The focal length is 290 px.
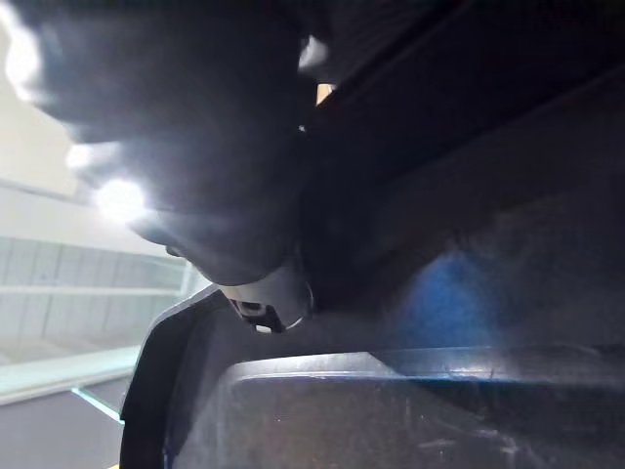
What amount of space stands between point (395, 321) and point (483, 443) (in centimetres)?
3.4

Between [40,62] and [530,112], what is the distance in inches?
4.00

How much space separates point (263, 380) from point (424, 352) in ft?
0.213

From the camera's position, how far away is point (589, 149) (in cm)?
6.9

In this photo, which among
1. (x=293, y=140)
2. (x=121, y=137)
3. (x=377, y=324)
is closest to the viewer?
(x=121, y=137)

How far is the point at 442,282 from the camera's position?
0.083m

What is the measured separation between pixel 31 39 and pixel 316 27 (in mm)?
49

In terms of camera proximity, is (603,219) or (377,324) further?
(377,324)

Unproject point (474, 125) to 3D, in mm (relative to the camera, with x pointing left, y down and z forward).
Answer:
(-46, -32, 81)

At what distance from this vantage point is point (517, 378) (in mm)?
67

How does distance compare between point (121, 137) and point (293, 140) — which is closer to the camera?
point (121, 137)

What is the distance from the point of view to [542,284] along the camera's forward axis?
70 mm

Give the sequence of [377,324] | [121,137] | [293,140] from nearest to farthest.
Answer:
[121,137] → [293,140] → [377,324]

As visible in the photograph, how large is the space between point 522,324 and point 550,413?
0.019m

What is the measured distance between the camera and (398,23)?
64 mm

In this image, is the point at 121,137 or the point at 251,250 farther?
the point at 251,250

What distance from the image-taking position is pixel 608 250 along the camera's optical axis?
6.4 cm

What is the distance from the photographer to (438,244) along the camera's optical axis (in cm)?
8.5

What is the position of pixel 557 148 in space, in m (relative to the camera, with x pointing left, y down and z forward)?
(-0.062, -0.024, 0.073)

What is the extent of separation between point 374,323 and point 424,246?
28 mm

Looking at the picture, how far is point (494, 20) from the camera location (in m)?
0.064

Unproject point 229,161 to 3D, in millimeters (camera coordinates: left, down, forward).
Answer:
(13, -14, 52)

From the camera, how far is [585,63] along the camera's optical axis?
0.226ft
